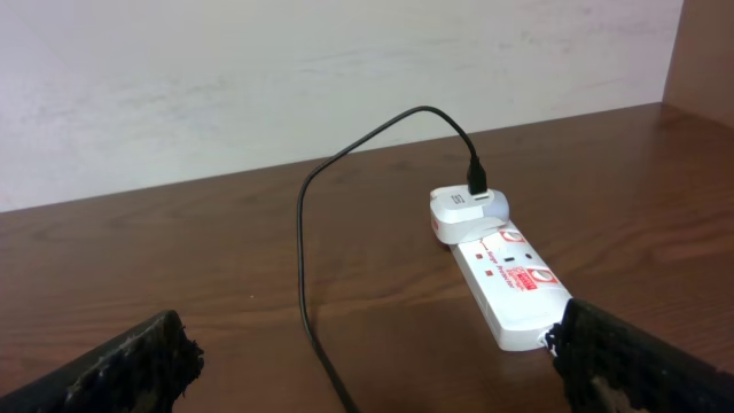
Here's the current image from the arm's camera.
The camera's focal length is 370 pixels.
State the lateral offset of the socket at 508,285 with respect to the gripper tips.
That's 4.4 in right.

Looking down the gripper's axis, how far ahead of the tips is the socket at 508,285?
Approximately 6.5 in.

Is the white adapter at 463,211 left or right of the gripper, and by how much?
3.4 in right, roughly.

At what distance from the camera does the white adapter at 463,211 appear?
I'd say 13.0 in.

